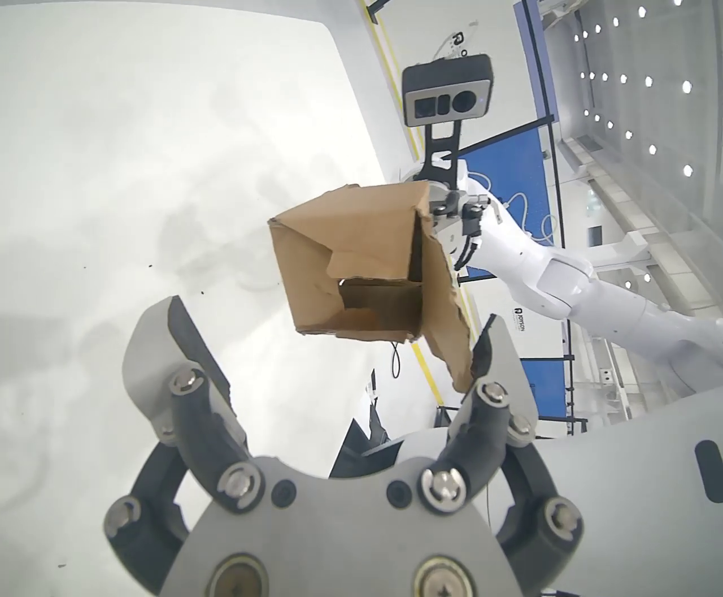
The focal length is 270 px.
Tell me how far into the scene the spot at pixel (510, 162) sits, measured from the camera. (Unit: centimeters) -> 240.1 centimetres
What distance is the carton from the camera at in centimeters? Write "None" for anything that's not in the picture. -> 13.4 centimetres
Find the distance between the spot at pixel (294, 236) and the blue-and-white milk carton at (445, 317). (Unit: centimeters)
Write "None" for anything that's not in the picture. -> None
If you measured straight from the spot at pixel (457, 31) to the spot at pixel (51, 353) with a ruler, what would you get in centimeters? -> 308.5 centimetres
